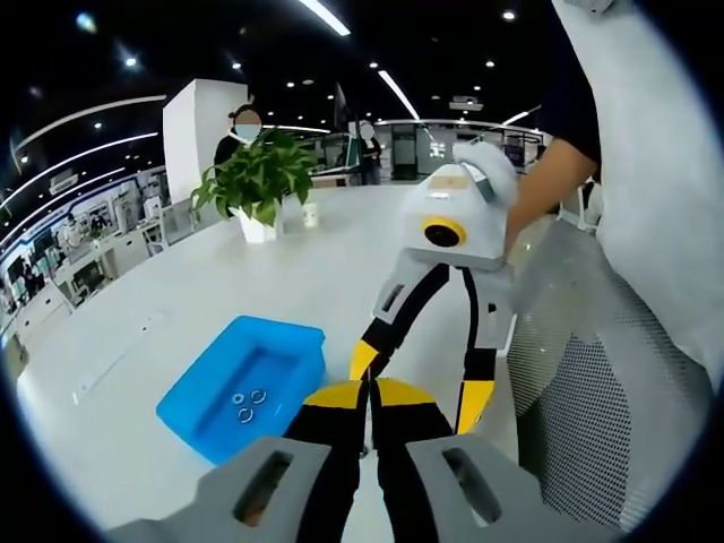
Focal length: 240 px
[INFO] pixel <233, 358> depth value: 9.4 inches
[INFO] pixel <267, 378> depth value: 9.3 inches
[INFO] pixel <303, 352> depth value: 9.9 inches
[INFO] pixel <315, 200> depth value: 50.7 inches
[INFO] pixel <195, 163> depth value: 87.6 inches
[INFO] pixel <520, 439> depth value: 6.3 inches
